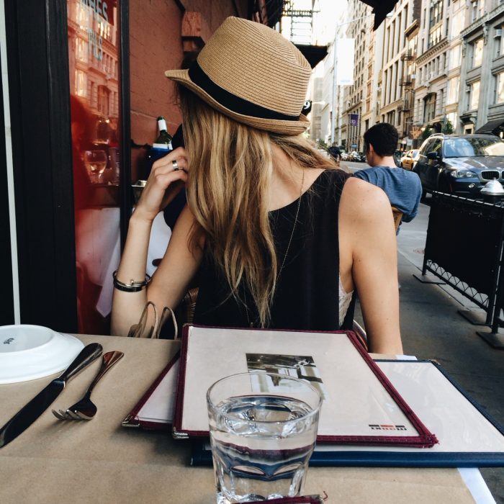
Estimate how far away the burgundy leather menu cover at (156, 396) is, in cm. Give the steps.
Edge pixels: (179, 352), (121, 425)
True size ≈ 15.1 cm
Apparent size = √((179 - 121)² + (425 - 352)²) = 93 px
Focal length ≈ 480 px
Depth = focal length × true size / apparent size = 480 × 15.1 / 93 = 77.9 cm
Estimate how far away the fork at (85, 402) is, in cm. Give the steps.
Edge pixels: (122, 352), (60, 420)
True size ≈ 14.5 cm
Apparent size = √((122 - 60)² + (420 - 352)²) = 92 px
Depth = focal length × true size / apparent size = 480 × 14.5 / 92 = 75.7 cm
